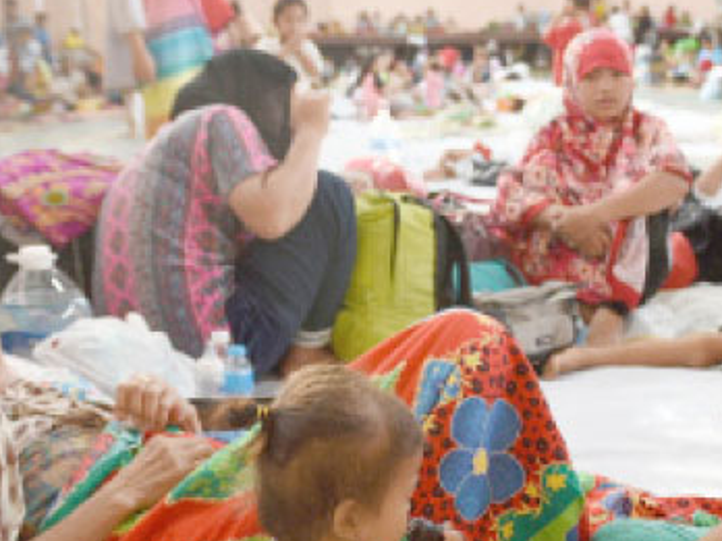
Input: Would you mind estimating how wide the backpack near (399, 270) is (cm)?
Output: approximately 32.8 cm
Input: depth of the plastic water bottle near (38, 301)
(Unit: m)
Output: approximately 3.163 m
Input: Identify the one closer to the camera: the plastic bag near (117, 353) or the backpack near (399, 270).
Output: the plastic bag
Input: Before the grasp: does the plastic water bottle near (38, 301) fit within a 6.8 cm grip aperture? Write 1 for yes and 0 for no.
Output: 0
